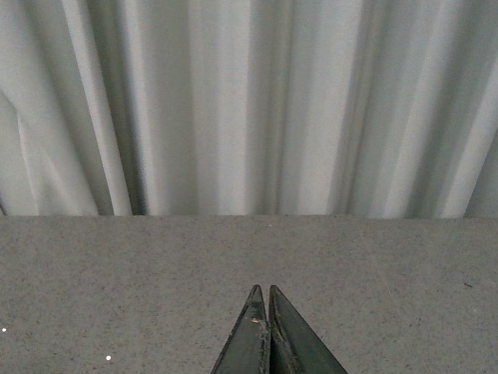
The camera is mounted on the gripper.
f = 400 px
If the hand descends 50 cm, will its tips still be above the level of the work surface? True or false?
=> False.
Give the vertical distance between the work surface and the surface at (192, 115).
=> 14.5 cm.
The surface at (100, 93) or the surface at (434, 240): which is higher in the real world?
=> The surface at (100, 93).
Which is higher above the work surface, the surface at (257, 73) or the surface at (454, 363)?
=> The surface at (257, 73).
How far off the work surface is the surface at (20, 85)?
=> 21.4 cm.
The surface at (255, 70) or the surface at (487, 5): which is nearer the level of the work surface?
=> The surface at (255, 70).
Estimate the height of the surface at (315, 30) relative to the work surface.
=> 27.1 cm.
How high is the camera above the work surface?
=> 34.7 cm.
